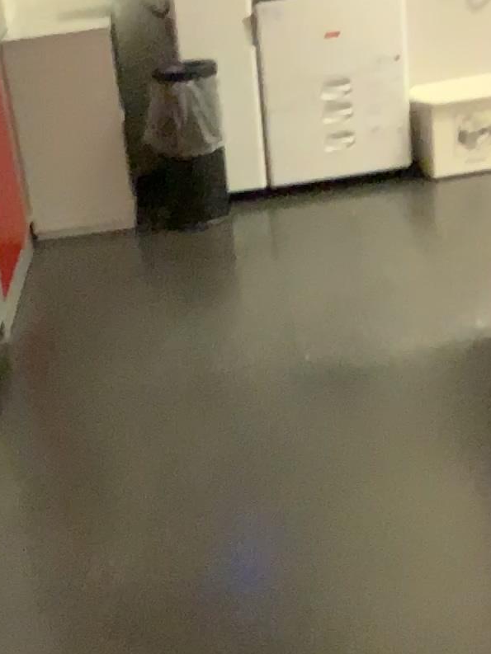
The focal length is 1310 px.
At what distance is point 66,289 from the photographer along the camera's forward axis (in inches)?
184

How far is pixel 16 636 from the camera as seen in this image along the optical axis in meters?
2.58

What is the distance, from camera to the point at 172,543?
2.87 m

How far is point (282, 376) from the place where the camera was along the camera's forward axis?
373 centimetres

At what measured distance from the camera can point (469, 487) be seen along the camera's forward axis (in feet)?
9.81

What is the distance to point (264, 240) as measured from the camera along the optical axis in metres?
5.04

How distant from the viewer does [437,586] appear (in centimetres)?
260

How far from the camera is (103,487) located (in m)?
3.16

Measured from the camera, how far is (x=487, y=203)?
5.08 m
